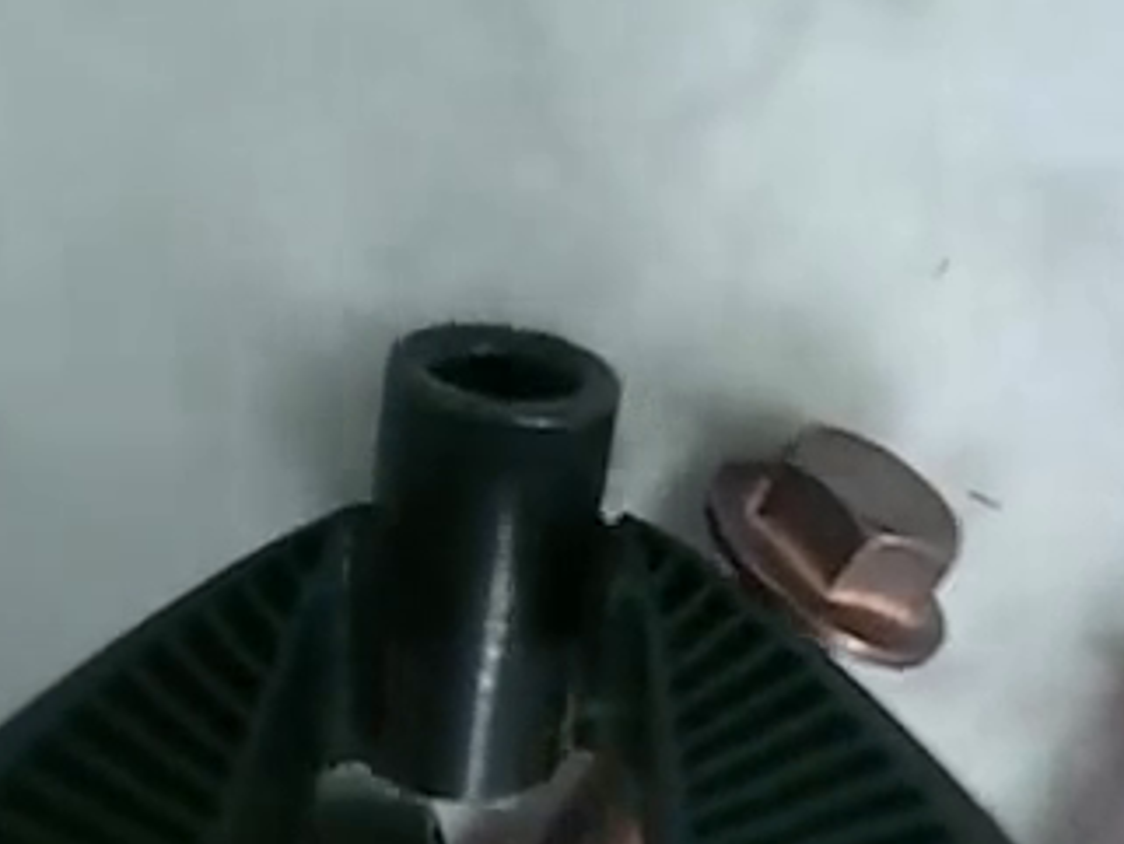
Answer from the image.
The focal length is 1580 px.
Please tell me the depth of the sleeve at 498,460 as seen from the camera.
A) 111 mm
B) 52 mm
A
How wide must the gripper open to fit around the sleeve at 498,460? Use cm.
1.6 cm
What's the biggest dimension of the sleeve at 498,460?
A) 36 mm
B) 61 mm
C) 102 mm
A
